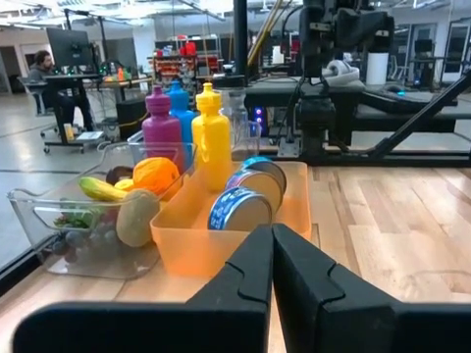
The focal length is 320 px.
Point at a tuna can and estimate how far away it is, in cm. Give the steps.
Position in the image: (258, 163)
Edges: (248, 158), (287, 183)
Span in the image = sqrt((287 - 248)**2 + (183 - 158)**2) = 46 px
Actual span ~ 7.6 cm
Distance = focal length * actual span / span in the image = 320 * 7.6 / 46 = 52.9 cm
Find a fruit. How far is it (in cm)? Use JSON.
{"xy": [97, 189], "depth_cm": 43.7}
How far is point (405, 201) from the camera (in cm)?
54.7
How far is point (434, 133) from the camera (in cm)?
91.0
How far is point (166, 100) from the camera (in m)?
0.59
